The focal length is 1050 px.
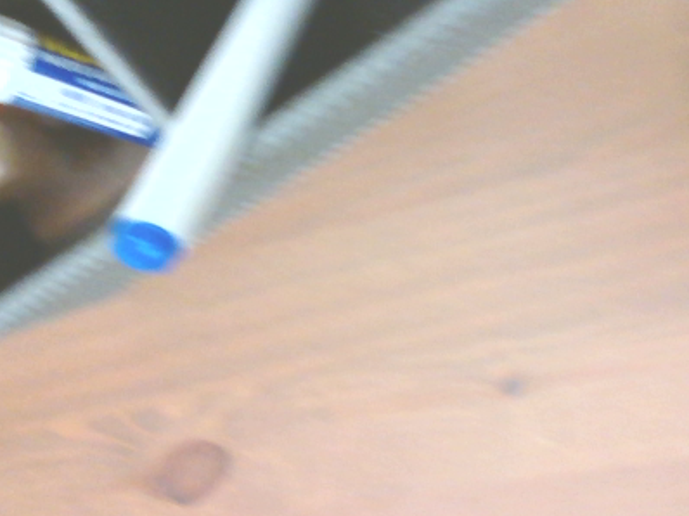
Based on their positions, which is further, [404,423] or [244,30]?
[404,423]

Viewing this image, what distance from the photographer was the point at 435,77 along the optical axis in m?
0.28

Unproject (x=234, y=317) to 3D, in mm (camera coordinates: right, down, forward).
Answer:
(-35, 19, 335)

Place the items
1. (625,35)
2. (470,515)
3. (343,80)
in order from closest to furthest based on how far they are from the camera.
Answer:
(343,80)
(625,35)
(470,515)

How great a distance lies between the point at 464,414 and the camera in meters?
0.31

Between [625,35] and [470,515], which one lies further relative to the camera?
[470,515]

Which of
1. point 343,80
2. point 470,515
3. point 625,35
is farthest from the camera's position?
point 470,515

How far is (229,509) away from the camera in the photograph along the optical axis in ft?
1.15

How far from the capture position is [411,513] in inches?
12.85

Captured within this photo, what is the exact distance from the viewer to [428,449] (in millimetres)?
319

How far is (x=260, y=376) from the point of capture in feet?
1.10

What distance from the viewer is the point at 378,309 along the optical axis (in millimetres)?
316

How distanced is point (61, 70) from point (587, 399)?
0.17m

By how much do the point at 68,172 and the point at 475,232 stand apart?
0.13 m

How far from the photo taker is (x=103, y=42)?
0.751 ft

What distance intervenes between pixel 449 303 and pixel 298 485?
0.08 metres

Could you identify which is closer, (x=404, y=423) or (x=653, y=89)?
(x=653, y=89)

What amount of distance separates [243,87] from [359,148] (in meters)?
0.09

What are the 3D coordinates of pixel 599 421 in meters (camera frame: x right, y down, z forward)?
(0.073, 0.047, 0.298)

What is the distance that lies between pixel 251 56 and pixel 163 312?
0.463 feet

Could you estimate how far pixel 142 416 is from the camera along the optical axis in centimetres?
35.6

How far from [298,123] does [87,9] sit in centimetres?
5.3

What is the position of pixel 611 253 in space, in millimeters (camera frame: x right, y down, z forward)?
(73, -1, 287)
